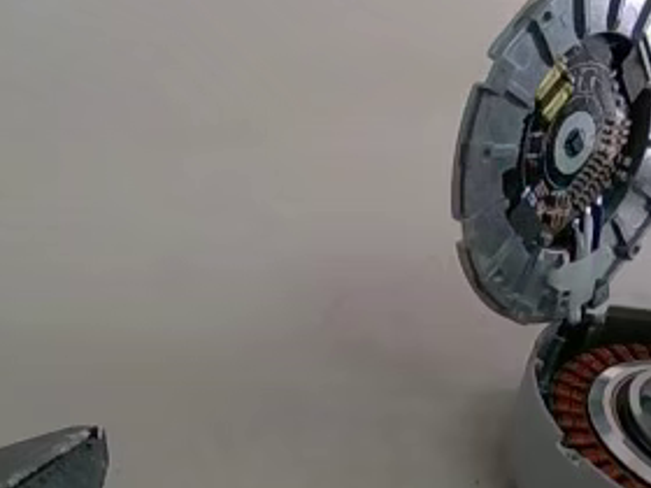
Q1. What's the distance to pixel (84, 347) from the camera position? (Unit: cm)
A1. 24.0 cm

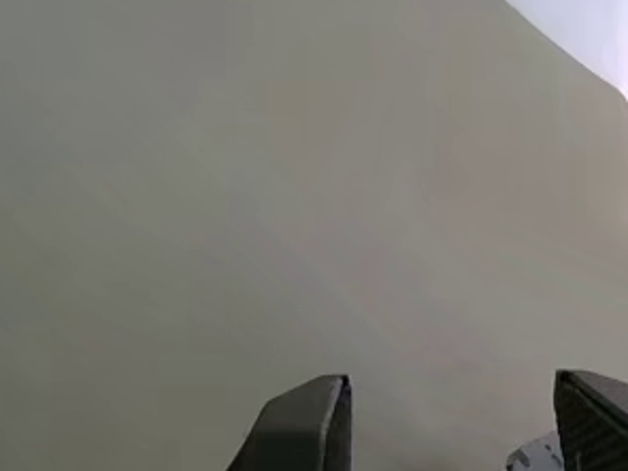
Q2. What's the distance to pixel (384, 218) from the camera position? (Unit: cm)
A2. 32.1 cm

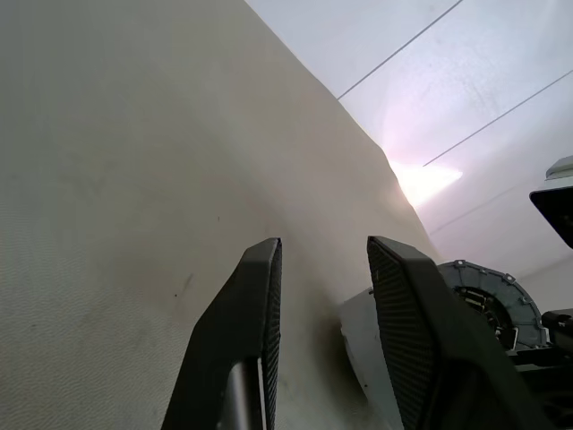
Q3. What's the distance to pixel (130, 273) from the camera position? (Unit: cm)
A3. 14.4 cm

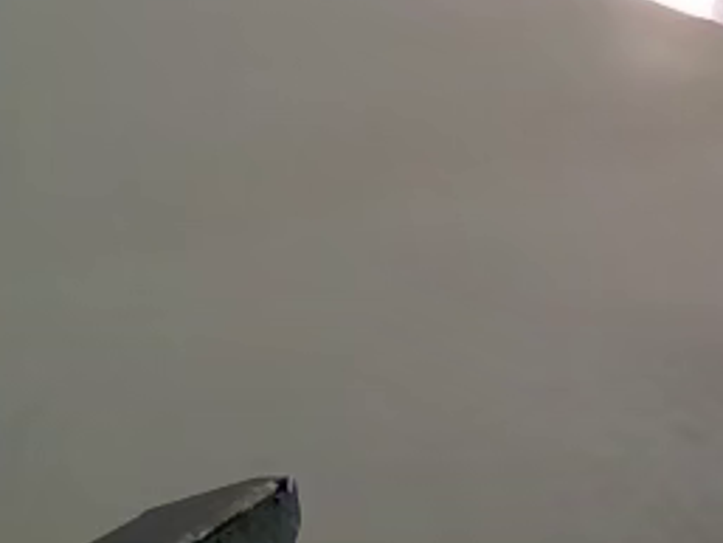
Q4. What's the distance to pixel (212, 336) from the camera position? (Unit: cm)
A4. 29.1 cm

